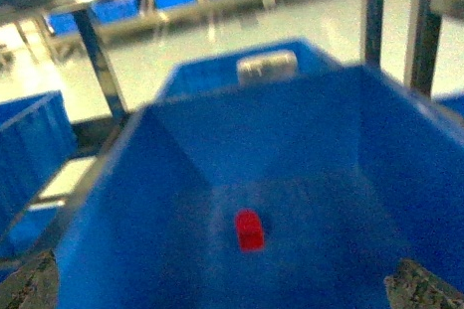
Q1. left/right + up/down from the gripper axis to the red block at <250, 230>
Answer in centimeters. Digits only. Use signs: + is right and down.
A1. [6.7, 25.4]

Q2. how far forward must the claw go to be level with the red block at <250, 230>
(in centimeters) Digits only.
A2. 34.0

